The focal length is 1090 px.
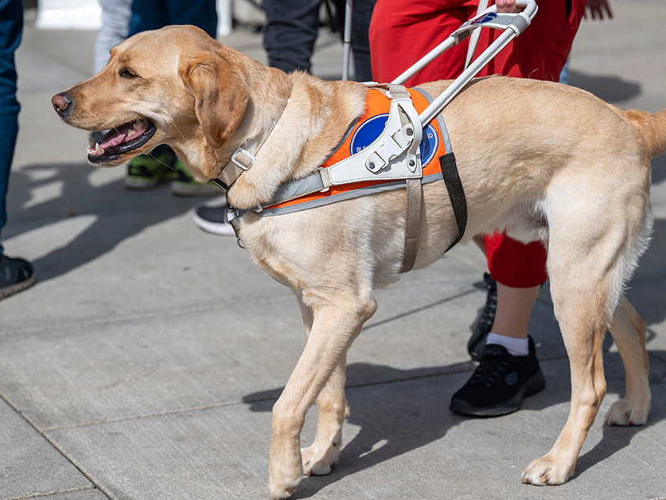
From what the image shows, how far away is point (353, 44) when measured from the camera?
5.26 metres

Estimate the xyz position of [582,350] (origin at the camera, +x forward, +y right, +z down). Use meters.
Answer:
(3.34, 0.77, 0.31)

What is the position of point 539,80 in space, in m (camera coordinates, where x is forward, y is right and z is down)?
(3.39, 0.65, -0.53)

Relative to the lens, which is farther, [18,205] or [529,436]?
[18,205]

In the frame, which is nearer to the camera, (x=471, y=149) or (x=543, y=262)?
(x=471, y=149)

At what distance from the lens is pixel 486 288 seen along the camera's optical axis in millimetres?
4896

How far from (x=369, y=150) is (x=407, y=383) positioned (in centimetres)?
125

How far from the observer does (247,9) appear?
9.92m

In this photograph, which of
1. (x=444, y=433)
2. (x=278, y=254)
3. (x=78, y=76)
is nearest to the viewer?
(x=278, y=254)

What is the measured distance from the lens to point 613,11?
10408 millimetres

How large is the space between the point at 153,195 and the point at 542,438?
3297mm

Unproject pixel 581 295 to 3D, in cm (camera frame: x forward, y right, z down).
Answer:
(328, 76, 14)

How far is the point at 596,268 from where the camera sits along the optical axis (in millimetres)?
3257

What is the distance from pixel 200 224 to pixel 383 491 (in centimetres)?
272

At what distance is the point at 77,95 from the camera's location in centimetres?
314

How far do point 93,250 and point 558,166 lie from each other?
2.90m

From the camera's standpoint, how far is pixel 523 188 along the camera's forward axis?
3.30 m

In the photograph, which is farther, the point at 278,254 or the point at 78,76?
the point at 78,76

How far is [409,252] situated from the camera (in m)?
3.30

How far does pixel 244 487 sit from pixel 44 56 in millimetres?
6634

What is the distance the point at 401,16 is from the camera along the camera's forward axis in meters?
3.74

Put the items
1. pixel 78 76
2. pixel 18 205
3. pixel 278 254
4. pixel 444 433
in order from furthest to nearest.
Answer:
pixel 78 76 > pixel 18 205 > pixel 444 433 > pixel 278 254

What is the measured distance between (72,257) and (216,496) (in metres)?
2.40
